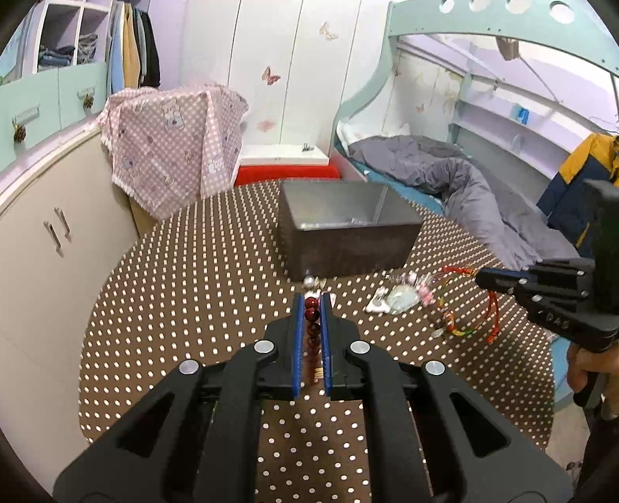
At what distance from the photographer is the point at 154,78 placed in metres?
0.894

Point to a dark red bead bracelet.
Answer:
(311, 312)

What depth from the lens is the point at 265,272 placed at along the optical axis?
0.819ft

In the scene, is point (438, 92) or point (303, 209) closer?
point (303, 209)

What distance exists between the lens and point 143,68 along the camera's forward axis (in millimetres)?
759

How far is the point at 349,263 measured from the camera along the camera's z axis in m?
0.247

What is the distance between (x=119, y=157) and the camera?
70.1 centimetres

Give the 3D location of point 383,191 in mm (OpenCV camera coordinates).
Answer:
(98, -79, 305)

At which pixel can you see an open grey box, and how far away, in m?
(350, 241), 0.225 m

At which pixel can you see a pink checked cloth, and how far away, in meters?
(173, 143), 0.766 meters

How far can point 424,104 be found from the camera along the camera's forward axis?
5.134 feet

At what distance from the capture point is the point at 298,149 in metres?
1.534

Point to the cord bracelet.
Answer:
(464, 324)

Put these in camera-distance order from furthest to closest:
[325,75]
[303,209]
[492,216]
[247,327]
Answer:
1. [325,75]
2. [492,216]
3. [303,209]
4. [247,327]

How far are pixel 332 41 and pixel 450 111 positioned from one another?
4.011 feet

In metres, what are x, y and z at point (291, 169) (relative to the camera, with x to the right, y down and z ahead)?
(-0.107, -0.486, 1.392)

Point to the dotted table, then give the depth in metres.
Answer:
[185,296], 0.209 metres

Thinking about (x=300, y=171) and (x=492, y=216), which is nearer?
(x=492, y=216)

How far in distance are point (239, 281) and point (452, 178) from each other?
114.6 centimetres

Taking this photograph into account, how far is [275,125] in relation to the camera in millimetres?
1495

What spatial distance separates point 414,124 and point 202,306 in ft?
6.798

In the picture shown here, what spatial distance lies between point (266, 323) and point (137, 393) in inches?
5.13
